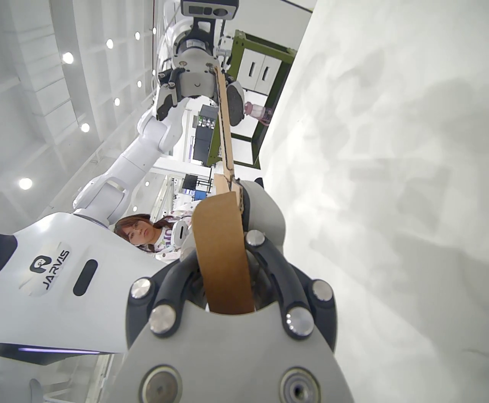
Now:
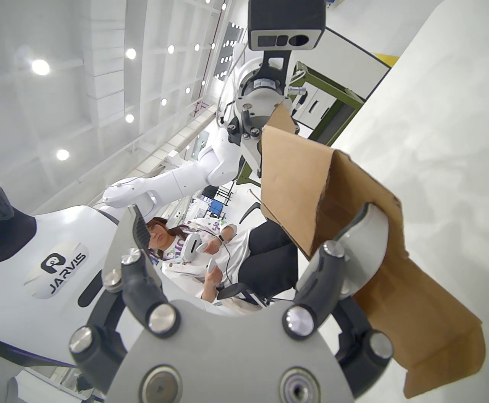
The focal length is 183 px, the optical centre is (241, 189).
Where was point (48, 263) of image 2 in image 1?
[36, 265]
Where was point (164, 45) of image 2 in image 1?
[102, 41]
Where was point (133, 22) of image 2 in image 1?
[62, 24]
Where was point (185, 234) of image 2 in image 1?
[171, 223]
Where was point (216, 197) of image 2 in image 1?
[197, 187]
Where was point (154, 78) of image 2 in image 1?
[99, 78]
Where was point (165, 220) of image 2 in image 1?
[148, 216]
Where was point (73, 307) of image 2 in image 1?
[69, 297]
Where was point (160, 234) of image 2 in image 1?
[145, 229]
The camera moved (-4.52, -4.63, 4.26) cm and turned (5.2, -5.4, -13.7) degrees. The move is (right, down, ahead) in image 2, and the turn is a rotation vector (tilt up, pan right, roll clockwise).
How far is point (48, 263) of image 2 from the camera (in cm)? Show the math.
Same point in image 1: (36, 265)
Lens distortion: too large to triangulate
Depth ≈ 27.1 cm
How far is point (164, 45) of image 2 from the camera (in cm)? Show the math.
Same point in image 1: (102, 41)
Lens distortion: too large to triangulate
Depth ≈ 442.9 cm
